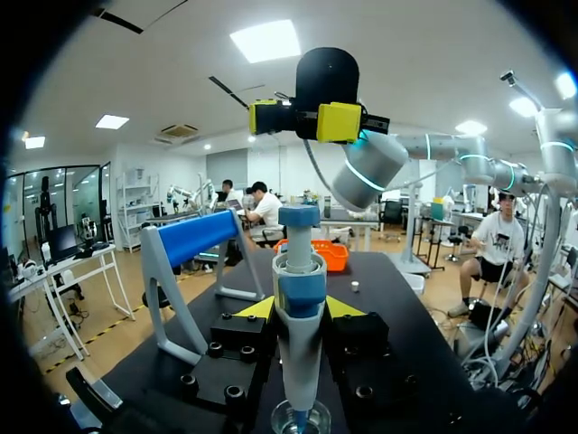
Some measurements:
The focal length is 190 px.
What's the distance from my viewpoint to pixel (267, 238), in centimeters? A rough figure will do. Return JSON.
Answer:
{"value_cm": 256}
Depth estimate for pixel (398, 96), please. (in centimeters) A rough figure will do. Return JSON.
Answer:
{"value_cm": 222}
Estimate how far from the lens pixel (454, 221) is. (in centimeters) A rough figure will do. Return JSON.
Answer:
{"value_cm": 317}
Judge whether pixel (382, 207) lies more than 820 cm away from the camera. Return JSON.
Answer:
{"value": false}
